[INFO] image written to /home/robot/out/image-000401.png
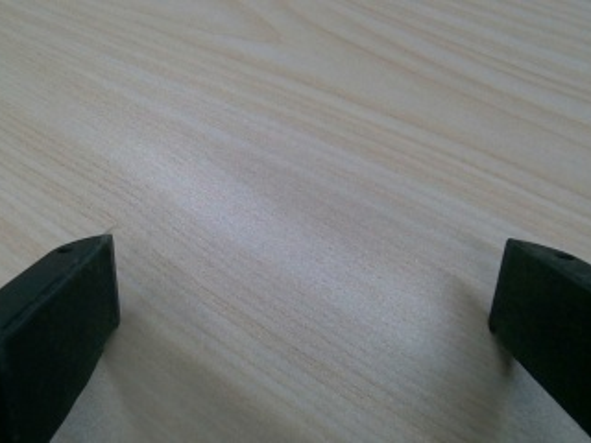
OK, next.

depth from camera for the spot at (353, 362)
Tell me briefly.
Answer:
I'd estimate 9.7 cm.
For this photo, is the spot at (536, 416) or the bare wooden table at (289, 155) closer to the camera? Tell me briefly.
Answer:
The spot at (536, 416) is closer to the camera.
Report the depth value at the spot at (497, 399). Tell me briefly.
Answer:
The depth is 9.6 cm.
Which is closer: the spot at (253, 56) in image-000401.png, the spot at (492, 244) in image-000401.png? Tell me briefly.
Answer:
It looks like the spot at (492, 244) in image-000401.png is nearer.
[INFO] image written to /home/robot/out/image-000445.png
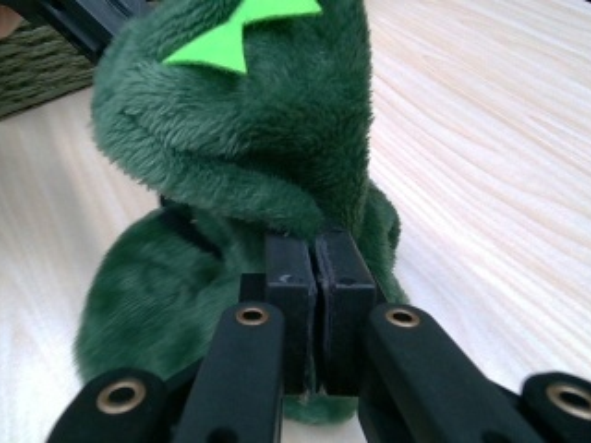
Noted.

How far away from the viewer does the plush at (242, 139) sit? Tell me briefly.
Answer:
I'd say 8.4 cm.
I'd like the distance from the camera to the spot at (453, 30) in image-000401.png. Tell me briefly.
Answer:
The depth is 15.2 cm.
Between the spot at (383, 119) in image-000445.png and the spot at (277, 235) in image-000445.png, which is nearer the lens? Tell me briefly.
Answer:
The spot at (277, 235) in image-000445.png is in front.
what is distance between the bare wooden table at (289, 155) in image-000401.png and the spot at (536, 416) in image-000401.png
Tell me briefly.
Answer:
The distance is about 9.0 cm.
